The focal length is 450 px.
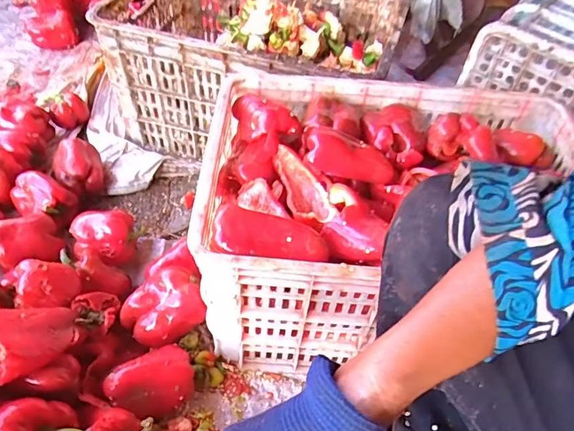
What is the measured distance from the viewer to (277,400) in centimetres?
65.7

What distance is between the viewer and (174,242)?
0.822 m

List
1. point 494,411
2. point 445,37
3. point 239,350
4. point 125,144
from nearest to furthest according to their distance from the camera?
point 494,411 < point 239,350 < point 125,144 < point 445,37

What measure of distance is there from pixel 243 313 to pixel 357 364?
12.42 inches

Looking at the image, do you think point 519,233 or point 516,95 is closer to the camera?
point 519,233

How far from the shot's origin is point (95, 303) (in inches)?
25.38

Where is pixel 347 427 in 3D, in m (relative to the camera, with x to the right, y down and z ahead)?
(0.031, 0.107, 0.221)

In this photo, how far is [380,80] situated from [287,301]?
1.235ft

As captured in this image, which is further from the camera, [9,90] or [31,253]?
[9,90]

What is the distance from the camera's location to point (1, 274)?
28.22 inches

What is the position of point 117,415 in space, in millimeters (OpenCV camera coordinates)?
(-207, 245, 534)

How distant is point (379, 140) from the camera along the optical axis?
2.110ft

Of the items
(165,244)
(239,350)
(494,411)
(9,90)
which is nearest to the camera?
(494,411)

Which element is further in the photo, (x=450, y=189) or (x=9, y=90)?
(x=9, y=90)

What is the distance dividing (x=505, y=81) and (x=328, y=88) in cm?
29.0

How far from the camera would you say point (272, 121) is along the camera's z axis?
0.628 metres

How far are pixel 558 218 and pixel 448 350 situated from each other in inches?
3.96

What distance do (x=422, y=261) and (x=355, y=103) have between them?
1.452 ft

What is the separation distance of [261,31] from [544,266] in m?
0.764

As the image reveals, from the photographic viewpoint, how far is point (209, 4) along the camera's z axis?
1.095 meters

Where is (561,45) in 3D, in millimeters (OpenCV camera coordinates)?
(402, -246, 694)

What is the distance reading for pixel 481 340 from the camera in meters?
0.256

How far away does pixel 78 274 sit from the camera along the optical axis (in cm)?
65.4
